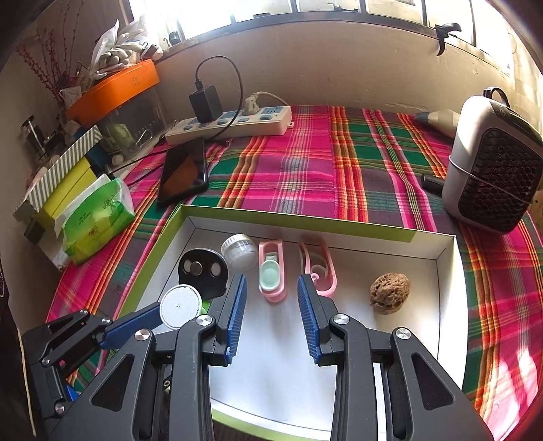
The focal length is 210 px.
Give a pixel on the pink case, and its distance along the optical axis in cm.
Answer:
[272, 275], 13.9 cm

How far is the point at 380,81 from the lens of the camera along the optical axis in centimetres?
30.9

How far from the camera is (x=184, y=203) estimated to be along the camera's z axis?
0.245 meters

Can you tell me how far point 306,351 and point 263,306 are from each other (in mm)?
47

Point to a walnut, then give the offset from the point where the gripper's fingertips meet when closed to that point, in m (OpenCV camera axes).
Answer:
(389, 294), offset (0.074, 0.005, -0.019)

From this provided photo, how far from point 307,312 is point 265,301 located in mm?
66

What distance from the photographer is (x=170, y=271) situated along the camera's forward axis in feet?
0.586

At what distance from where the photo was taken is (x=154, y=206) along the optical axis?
0.254 meters

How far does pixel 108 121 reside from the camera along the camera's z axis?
323 millimetres

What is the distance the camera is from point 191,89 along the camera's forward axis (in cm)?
41.4

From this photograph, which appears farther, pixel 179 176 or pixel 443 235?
pixel 179 176

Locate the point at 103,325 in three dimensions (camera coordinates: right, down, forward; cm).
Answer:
(-11.2, 6.6, 9.5)

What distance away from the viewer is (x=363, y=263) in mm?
153

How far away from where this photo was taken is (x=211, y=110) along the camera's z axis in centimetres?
32.8

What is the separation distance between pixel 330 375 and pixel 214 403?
8.3cm

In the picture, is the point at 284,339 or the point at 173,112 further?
the point at 173,112

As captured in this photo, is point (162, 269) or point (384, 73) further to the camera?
point (384, 73)

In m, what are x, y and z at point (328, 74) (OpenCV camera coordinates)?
(0.121, -0.319, 0.337)

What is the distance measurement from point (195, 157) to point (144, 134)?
27.9 centimetres
